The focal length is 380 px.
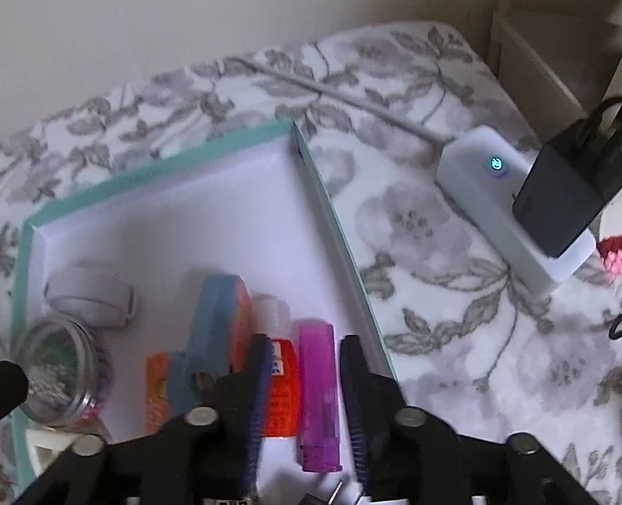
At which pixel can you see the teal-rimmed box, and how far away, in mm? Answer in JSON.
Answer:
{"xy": [338, 237], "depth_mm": 216}

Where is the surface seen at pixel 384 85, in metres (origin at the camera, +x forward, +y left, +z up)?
(0.303, -0.065, 0.145)

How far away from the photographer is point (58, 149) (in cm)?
31.7

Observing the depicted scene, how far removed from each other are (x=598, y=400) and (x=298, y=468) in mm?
185

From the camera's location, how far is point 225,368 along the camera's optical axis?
6.07 inches

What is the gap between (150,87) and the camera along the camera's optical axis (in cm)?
33.9

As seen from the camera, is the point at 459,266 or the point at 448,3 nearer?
the point at 459,266

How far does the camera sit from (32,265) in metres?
0.237

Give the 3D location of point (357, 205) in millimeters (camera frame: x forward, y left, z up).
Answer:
(249, -31, 31)

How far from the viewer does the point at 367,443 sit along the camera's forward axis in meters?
0.074

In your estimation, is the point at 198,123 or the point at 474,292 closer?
the point at 474,292

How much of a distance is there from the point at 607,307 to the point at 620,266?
0.153ft

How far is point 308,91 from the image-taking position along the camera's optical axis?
30.7 cm

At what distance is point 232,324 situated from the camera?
175 mm

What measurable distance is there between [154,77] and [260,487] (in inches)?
15.07

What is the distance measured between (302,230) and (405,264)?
2.68 inches

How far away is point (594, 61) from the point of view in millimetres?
392

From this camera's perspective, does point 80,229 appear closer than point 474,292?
No

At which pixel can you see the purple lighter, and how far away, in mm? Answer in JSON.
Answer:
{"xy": [317, 397], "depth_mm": 178}
